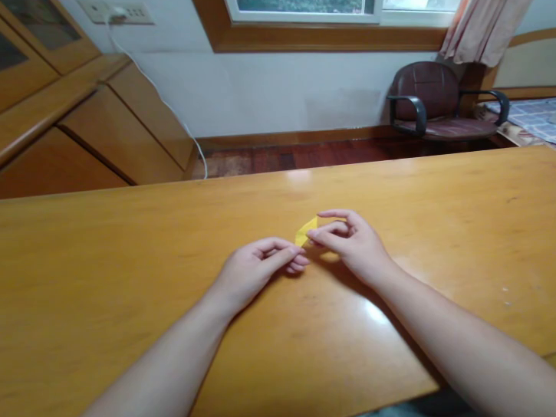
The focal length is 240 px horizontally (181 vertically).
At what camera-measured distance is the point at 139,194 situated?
0.56m

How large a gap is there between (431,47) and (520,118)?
0.78 metres

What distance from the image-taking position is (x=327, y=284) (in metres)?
0.35

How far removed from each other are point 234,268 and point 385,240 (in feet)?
0.76

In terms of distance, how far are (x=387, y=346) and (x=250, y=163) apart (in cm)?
164.3

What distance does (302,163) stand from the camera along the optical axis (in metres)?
1.70

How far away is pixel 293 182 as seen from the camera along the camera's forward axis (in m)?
0.51

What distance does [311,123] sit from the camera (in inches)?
67.19

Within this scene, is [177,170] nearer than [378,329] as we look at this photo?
No

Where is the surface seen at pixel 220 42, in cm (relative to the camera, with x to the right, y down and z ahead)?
(-27.1, -108.6, 128.0)

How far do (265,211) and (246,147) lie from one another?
1529mm

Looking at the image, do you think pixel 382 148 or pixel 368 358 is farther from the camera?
pixel 382 148

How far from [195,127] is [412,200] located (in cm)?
165.1

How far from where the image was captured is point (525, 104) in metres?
1.15

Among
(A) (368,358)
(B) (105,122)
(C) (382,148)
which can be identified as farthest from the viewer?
(C) (382,148)

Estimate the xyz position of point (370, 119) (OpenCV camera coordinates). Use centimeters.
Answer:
(66.0, -87.5, 163.0)

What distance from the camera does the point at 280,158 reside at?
1770 millimetres

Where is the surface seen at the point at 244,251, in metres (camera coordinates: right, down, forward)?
(-0.037, 0.070, 0.324)

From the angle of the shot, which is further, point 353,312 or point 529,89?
point 529,89

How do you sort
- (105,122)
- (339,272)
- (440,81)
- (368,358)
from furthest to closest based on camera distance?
1. (440,81)
2. (105,122)
3. (339,272)
4. (368,358)

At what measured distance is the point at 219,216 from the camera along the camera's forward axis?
46.9 centimetres

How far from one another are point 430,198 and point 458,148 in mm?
1746

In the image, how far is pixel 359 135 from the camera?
69.06 inches
